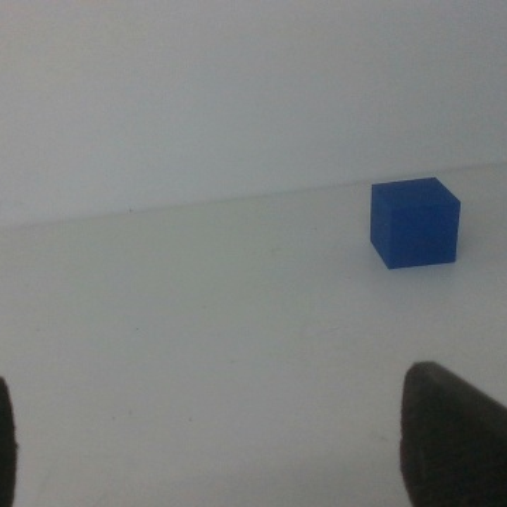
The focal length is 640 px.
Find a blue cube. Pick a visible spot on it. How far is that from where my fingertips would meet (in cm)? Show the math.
Where the fingertips would meet: pixel (219, 409), depth ≈ 11.9 cm
Blue cube: pixel (413, 204), depth ≈ 47.3 cm
Forward = object depth - fingertip depth = 47.3 - 11.9 = 35.4 cm
Right of the fingertips ≈ 15.4 cm
Down from the fingertips ≈ -6.7 cm
Distance = sqrt(forward^2 + right^2 + down^2) = sqrt(35.4^2 + 15.4^2 + (-6.7)^2) = 39.2 cm
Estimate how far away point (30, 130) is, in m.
0.619
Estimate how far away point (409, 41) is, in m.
0.595
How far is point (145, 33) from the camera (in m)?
0.581
